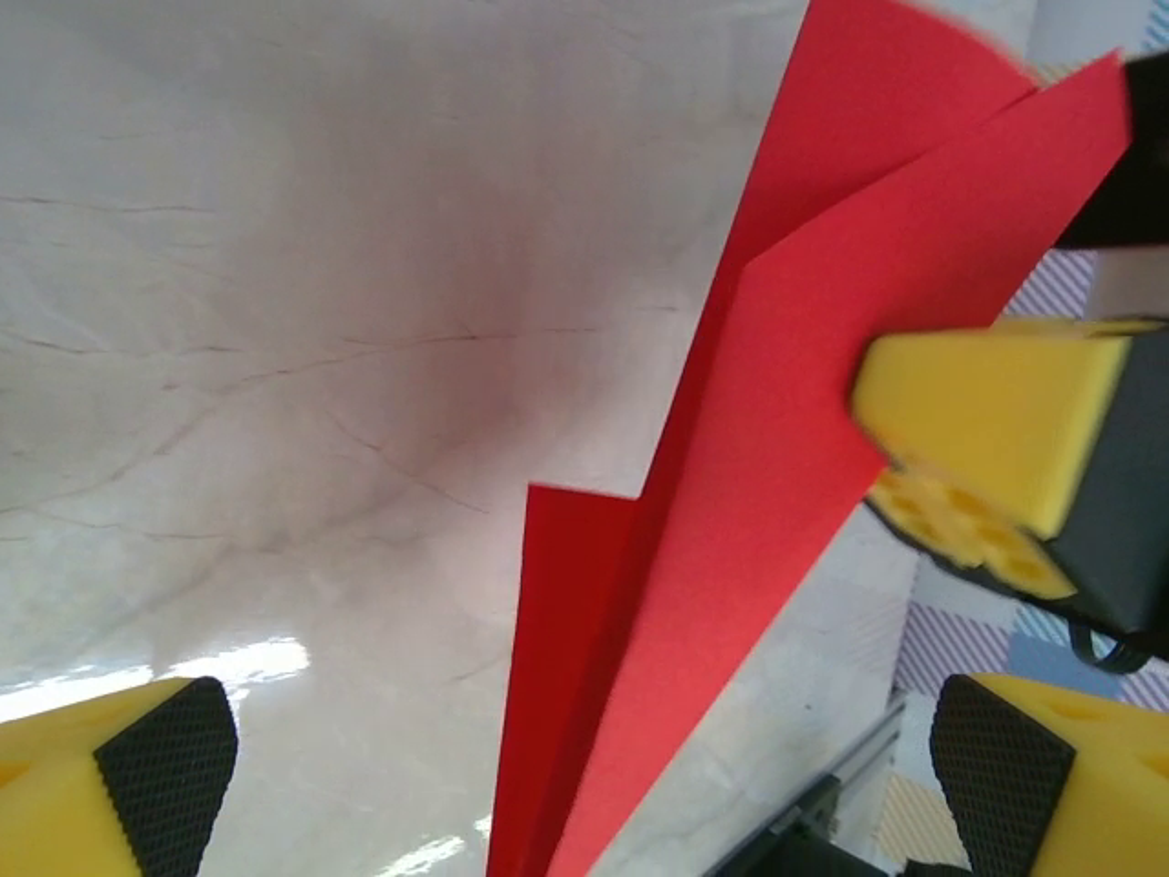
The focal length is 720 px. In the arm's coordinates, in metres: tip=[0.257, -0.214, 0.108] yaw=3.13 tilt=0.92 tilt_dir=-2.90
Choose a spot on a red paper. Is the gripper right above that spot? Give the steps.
Red paper: at (959, 169)
Going straight down, the gripper lands at: (229, 544)
Error right in the picture ≈ 0.088 m
Error up in the picture ≈ 0.072 m
Picture right, in the arm's axes = (cos(yaw), sin(yaw)) = (cos(3.13), sin(3.13)) = (-1.000, 0.012)
Picture up, in the arm's axes = (-sin(yaw), cos(yaw)) = (-0.012, -1.000)
Move = error right · picture right + error up · picture up = 0.088 · (-1.000, 0.012) + 0.072 · (-0.012, -1.000) = (-0.089, -0.071) m
New position = tip + move = (0.257, -0.214) + (-0.089, -0.071) = (0.168, -0.285) m
Length of the move = √((-0.089)² + (-0.071)²) = 0.114 m
Lined up (within 0.02 m)? 0.114 ≥ 0.02, so no
